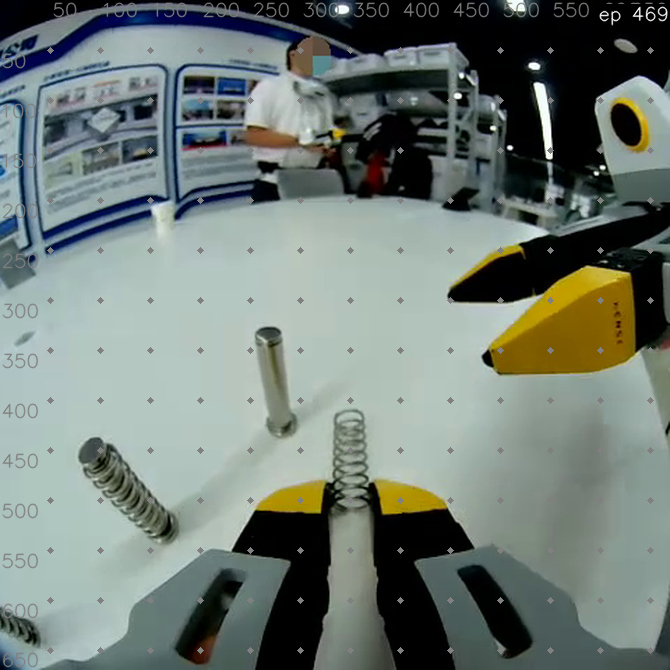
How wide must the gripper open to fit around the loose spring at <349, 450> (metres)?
0.016 m
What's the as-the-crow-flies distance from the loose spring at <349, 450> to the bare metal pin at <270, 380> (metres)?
0.051 m
